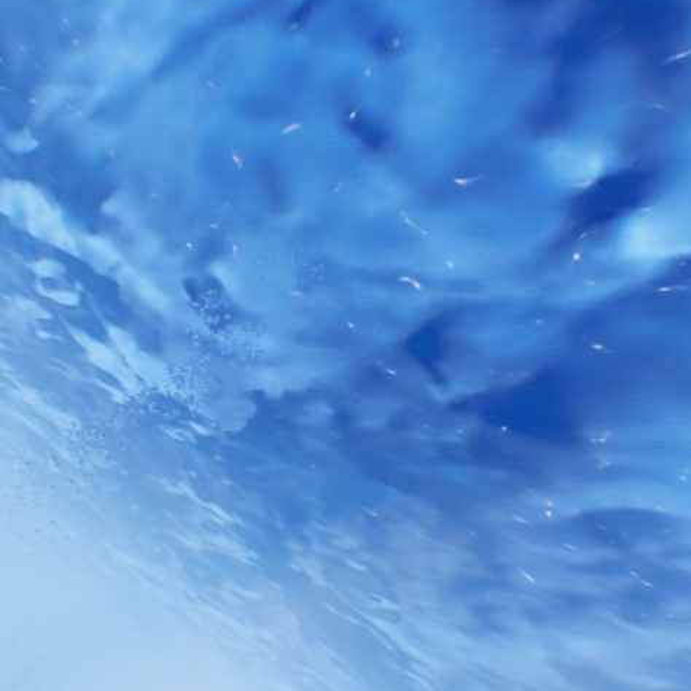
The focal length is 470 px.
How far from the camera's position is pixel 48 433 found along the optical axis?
907 inches

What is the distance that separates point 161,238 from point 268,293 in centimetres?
296

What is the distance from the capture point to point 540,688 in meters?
13.8

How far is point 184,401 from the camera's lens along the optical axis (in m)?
14.2

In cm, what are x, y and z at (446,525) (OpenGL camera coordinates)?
(244, -447, -1146)

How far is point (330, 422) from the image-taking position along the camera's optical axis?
37.2 feet

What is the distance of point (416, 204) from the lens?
7390mm

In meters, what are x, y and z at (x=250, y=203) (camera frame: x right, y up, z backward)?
(-1.82, 2.62, -8.78)

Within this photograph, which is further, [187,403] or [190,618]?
[190,618]

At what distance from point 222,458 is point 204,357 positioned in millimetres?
4503

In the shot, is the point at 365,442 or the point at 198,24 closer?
the point at 198,24

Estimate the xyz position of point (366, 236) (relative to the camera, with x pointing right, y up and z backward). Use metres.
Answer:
(0.31, 1.79, -8.07)

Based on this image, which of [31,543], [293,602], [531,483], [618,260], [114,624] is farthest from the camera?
[114,624]

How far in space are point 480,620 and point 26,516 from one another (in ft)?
153

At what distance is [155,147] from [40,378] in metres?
14.8

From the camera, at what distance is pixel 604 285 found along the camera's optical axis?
6.83m

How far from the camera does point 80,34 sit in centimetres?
842

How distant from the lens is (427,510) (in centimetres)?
1149

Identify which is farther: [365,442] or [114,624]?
[114,624]

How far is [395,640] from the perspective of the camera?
16.8 metres

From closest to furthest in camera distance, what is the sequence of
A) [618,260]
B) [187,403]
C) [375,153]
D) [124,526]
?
[618,260], [375,153], [187,403], [124,526]

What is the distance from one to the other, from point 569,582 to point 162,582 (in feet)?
93.0

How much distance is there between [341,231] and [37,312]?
1308cm
